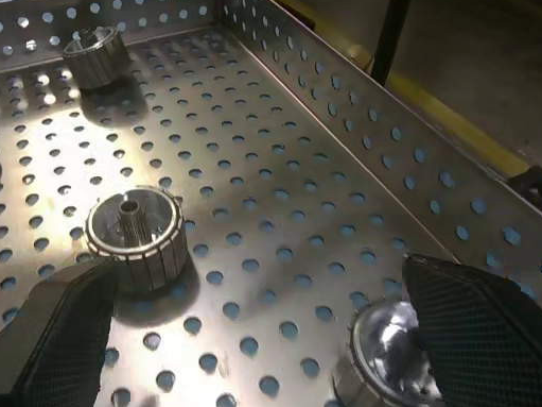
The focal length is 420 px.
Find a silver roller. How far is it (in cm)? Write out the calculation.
Pixel: (95, 56)
Edges: (70, 69), (122, 43)
Size in the image = sqrt((122 - 70)^2 + (69 - 43)^2) = 58 px
Physical size ≈ 3.3 cm
Distance from the camera = focal length * physical size / size in the image = 420 * 3.3 / 58 = 23.9 cm
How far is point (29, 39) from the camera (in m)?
0.261
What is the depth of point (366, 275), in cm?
15.4
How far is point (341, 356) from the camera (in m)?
0.132
